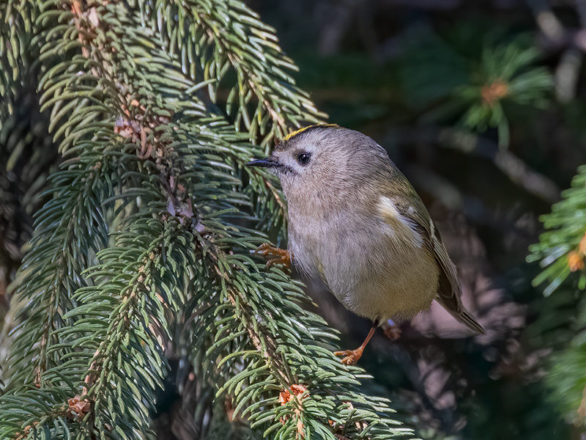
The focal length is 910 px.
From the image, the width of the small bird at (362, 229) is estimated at 4 centimetres.
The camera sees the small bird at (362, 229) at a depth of 25 centimetres.
